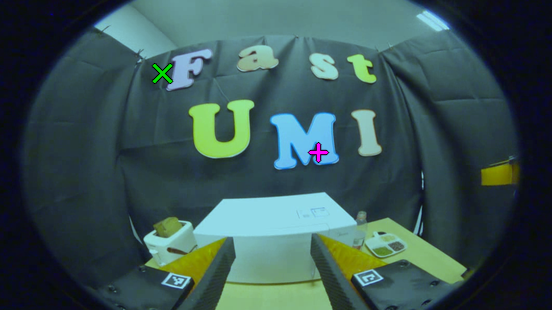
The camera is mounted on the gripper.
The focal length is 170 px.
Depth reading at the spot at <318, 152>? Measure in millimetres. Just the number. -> 863
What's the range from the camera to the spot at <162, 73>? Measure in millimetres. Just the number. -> 779
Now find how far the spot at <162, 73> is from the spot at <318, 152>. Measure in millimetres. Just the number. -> 1143
